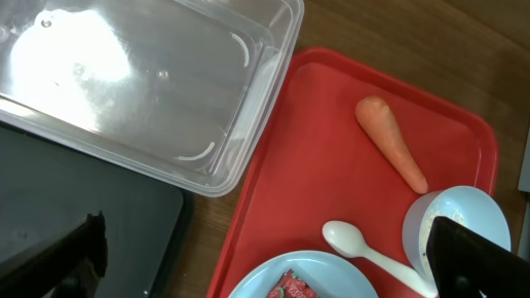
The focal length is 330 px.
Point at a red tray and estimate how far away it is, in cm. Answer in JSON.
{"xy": [323, 178], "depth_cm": 37.2}
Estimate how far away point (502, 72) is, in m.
0.463
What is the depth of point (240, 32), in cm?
36.8
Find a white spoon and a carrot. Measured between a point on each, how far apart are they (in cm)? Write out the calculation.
White spoon: at (343, 236), depth ≈ 35.6 cm
Carrot: at (375, 115), depth ≈ 36.3 cm
Offset in the image plane ≈ 13.5 cm
Depth offset = 36.3 - 35.6 = 0.7 cm
Straight-line distance = √(offset in the image plane² + depth offset²) = √(13.5² + 0.7²) = 13.5 cm
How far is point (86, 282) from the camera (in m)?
0.085
